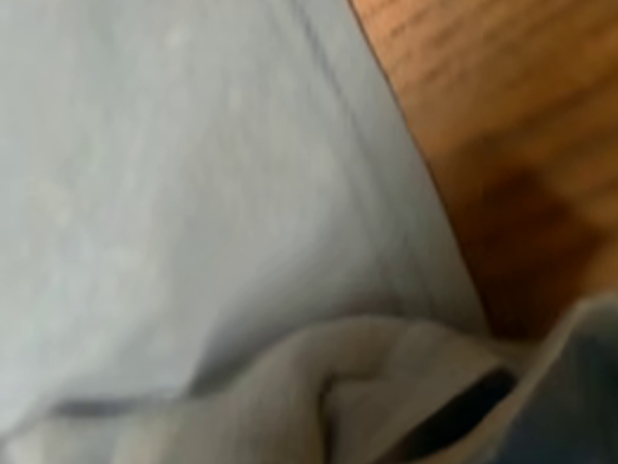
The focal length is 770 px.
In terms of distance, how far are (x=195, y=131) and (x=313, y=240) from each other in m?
0.032

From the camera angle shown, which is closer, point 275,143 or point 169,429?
point 275,143

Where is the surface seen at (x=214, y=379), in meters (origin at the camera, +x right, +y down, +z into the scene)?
(-0.020, 0.032, 0.169)

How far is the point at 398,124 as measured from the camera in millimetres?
145

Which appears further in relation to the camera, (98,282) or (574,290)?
(98,282)

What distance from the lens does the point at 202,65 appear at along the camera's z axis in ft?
0.493

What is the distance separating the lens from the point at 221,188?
15.6 cm

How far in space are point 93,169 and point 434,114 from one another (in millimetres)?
71

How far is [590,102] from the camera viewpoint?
0.449ft

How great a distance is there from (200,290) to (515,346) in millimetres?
65

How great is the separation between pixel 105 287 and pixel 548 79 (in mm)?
101

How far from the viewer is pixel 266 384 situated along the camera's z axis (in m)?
0.158

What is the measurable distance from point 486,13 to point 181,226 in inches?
2.91

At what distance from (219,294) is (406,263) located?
0.132 feet

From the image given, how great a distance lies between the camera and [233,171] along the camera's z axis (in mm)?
155

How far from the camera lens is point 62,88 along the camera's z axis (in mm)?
158

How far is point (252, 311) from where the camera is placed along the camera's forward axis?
162mm

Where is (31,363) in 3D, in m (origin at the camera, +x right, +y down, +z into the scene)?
(-0.063, 0.030, 0.178)

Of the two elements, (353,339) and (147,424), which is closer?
(353,339)

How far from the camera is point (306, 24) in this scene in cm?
14.4

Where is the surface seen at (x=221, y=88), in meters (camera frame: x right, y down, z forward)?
(-0.017, -0.028, 0.151)
